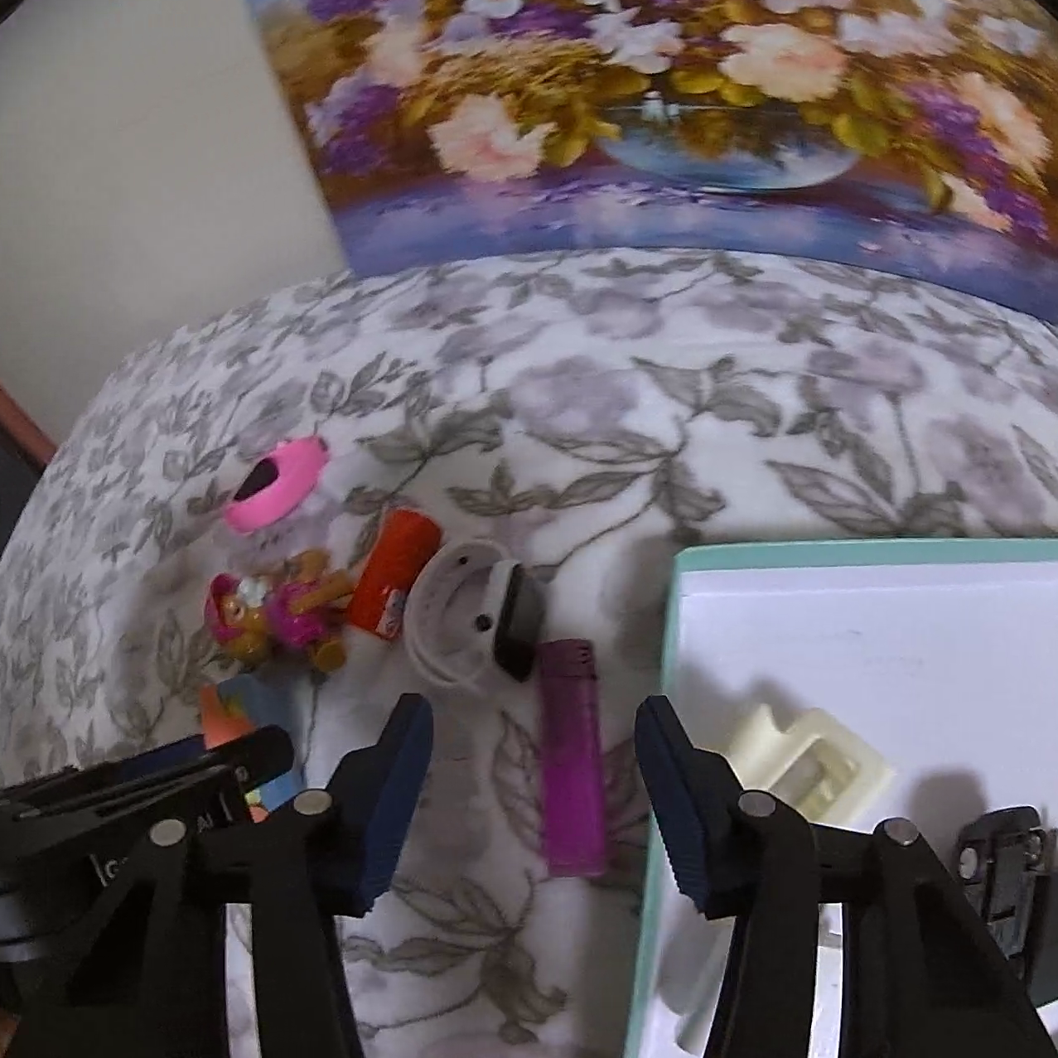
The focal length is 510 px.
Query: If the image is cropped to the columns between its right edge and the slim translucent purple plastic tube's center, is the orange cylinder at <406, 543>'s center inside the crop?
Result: no
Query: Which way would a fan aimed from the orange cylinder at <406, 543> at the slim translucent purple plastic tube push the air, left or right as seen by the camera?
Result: right
